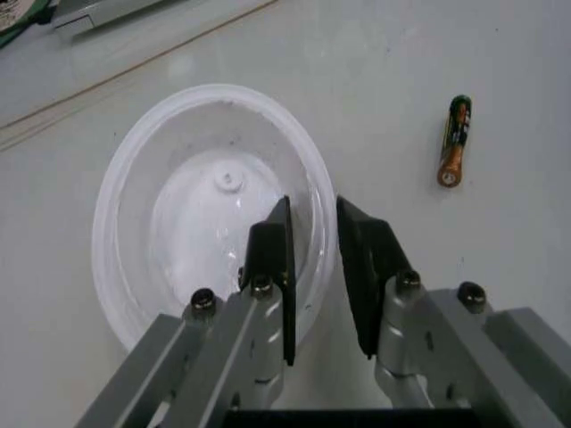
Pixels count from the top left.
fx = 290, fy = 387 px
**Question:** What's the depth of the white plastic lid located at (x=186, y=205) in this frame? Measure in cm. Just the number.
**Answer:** 15.9

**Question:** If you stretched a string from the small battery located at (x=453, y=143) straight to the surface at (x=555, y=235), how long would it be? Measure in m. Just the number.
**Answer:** 0.047

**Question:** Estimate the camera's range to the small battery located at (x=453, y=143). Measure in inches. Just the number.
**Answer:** 5.2

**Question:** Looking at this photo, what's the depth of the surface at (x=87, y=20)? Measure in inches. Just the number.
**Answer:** 10.4

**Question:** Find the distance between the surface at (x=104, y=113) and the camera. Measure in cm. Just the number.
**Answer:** 20.7

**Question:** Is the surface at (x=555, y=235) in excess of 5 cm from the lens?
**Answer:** Yes.

